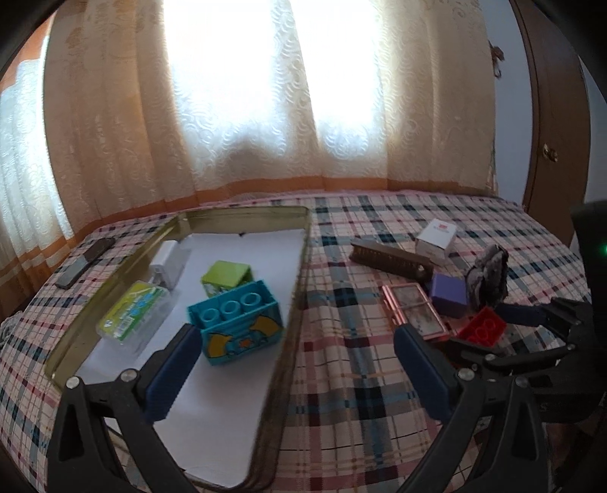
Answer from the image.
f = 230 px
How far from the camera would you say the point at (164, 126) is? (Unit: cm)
~34.7 centimeters.
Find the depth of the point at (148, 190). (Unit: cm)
~44.1 centimeters.
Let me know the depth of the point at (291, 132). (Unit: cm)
~39.3 centimeters.
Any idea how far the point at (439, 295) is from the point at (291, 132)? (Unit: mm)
~374 millimeters.
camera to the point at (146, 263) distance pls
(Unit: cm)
~24.4 centimeters.
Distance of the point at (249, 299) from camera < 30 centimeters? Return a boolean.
True
